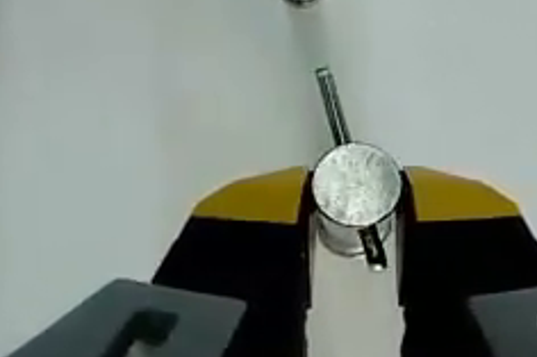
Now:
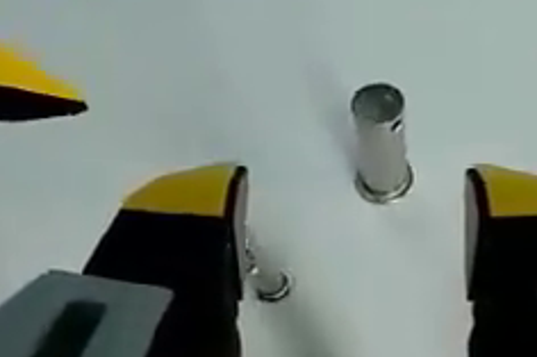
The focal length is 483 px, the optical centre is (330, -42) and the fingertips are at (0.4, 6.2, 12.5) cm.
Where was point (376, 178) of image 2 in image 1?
out of view
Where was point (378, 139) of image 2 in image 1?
out of view
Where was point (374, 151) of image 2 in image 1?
out of view
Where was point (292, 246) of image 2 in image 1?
out of view
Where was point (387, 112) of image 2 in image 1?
out of view
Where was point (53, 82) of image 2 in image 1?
out of view
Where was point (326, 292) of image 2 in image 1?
[352, 8]
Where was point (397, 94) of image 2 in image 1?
out of view
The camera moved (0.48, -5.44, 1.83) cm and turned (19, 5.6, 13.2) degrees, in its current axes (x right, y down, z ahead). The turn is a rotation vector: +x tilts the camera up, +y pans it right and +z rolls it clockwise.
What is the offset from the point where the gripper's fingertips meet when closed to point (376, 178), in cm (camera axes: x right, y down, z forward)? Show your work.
Same point in image 1: out of view, so can't triangulate
Estimated depth ~ 18.9 cm
Right of the camera ~ 2.0 cm
Down from the camera ~ 9.3 cm
Offset = (right, down, depth) - fingertips = (2.0, 9.3, 18.9) - (0.4, 6.2, 12.5) = (1.6, 3.1, 6.4) cm
Would closing now pinch that exact spot? no
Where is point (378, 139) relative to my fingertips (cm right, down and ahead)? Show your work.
Same point in image 1: out of view, so can't triangulate
Estimated depth ~ 16.9 cm
Right of the camera ~ 1.8 cm
Down from the camera ~ 6.7 cm
Offset = (right, down, depth) - fingertips = (1.8, 6.7, 16.9) - (0.4, 6.2, 12.5) = (1.4, 0.5, 4.4) cm
Would closing now pinch that exact spot? no
